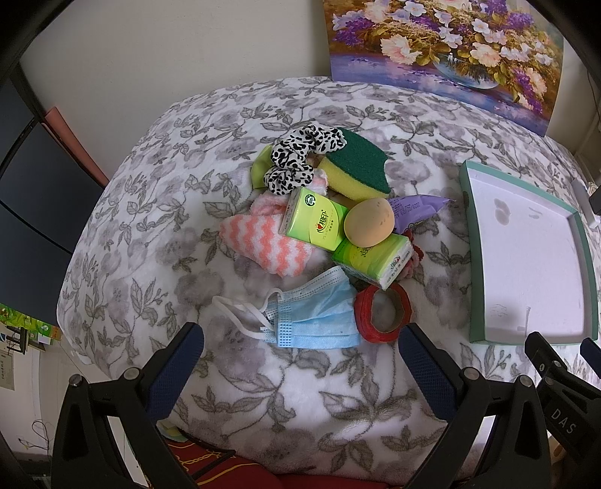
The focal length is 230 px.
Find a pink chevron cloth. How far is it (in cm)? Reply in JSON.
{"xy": [253, 236], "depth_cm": 21.6}
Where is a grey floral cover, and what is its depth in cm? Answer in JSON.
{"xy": [151, 260], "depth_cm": 27.7}
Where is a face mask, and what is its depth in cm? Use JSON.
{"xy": [314, 316], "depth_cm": 18.9}
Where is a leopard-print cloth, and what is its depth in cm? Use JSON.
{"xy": [291, 172], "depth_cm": 20.7}
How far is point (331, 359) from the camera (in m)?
0.20
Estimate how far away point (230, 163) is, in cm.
32.6
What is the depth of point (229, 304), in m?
0.23
